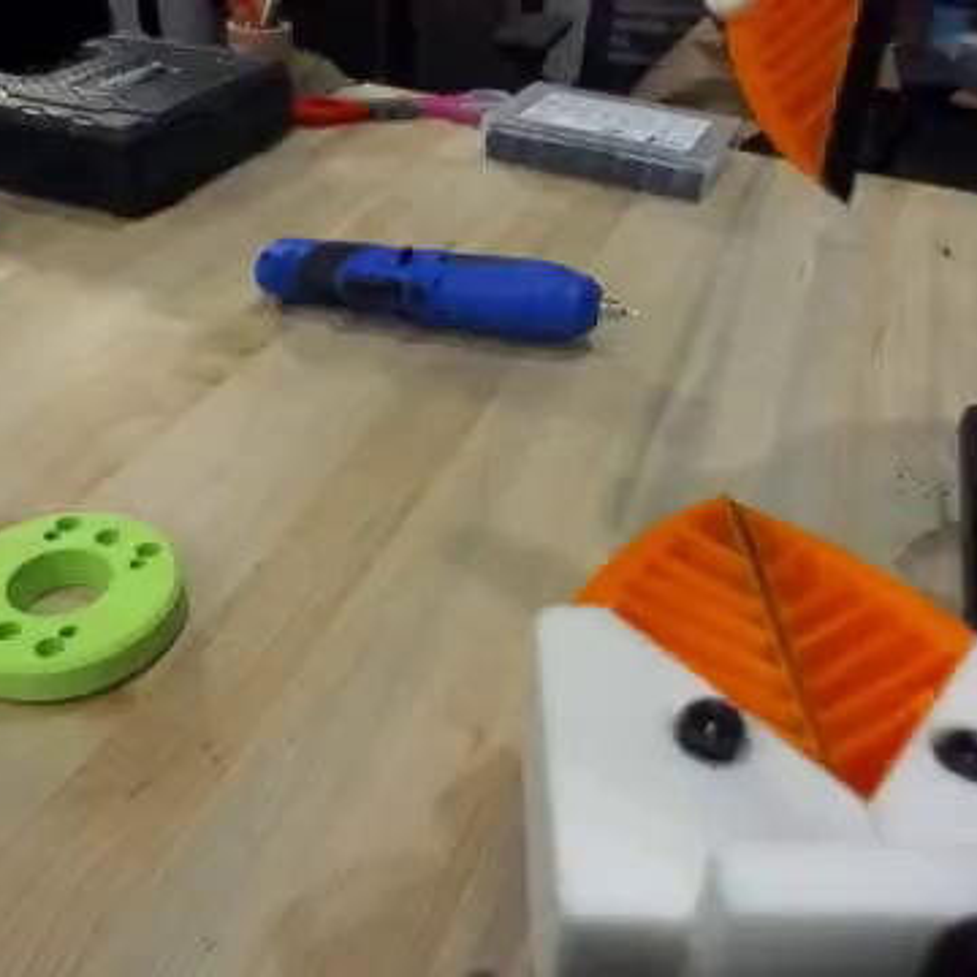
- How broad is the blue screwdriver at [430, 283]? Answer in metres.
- About 0.045 metres across.
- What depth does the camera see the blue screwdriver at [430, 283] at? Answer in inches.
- Its depth is about 22.4 inches.
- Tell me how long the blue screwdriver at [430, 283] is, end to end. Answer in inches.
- I'd guess 8.3 inches.
